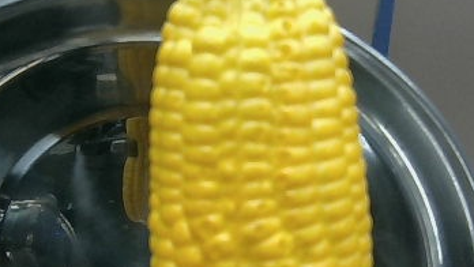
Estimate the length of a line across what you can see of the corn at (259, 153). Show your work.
Real span ≈ 4.4 cm
Endpoints: (150, 153), (361, 153)
Span in pixels = 361 - 150 = 211 px
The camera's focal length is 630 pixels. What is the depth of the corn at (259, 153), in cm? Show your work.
Depth = focal length * real span / span in pixels = 630 * 4.4 / 211 = 13.1 cm
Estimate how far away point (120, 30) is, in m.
0.191
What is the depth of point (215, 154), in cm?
12.2
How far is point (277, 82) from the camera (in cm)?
12.0
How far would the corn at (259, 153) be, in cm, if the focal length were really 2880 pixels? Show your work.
Depth = focal length * real span / span in pixels = 2880 * 4.4 / 211 = 60.1 cm
